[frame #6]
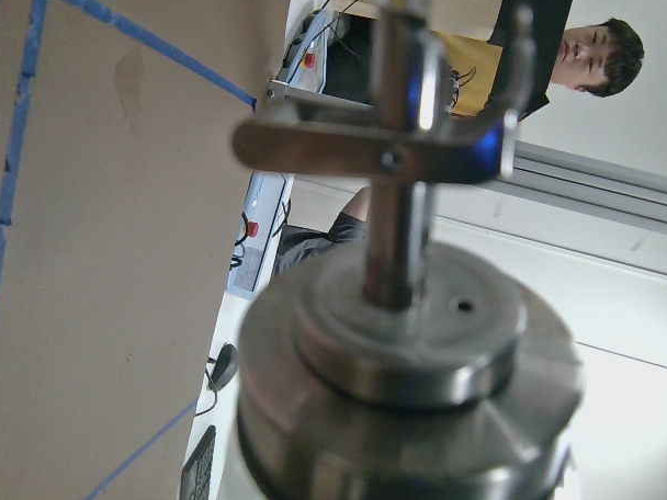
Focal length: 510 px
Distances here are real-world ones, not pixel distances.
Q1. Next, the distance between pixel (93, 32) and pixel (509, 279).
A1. 28.5 centimetres

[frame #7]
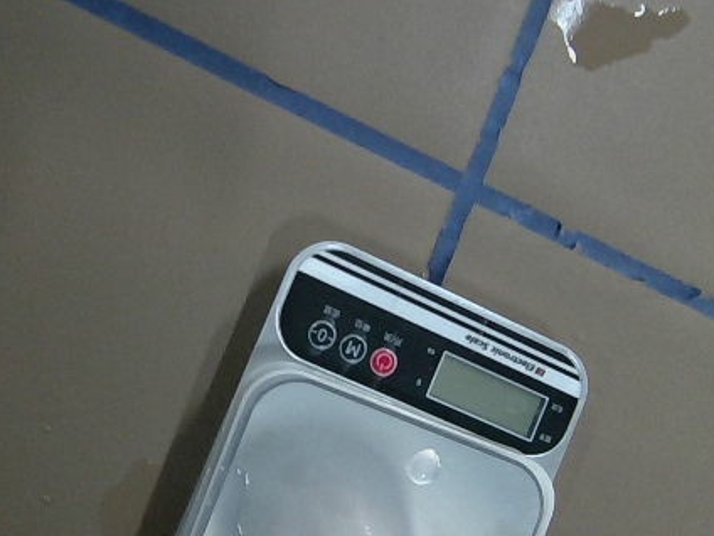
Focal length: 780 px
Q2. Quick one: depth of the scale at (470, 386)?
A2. Roughly 37.3 centimetres.

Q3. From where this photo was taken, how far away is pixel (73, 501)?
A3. Pixel (73, 501) sits about 33.7 centimetres away.

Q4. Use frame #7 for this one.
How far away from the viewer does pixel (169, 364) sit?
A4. 34.9 centimetres.

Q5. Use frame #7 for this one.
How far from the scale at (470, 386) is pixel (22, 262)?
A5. It's about 21.1 centimetres.

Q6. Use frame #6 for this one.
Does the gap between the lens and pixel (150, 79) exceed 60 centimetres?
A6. no

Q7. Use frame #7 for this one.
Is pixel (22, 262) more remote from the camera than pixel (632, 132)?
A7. no

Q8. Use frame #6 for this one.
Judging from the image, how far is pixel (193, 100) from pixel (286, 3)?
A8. Approximately 24.6 centimetres.

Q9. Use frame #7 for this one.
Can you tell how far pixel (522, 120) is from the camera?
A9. Roughly 40.0 centimetres.

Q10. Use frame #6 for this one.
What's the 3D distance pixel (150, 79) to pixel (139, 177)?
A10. Around 7.4 centimetres.

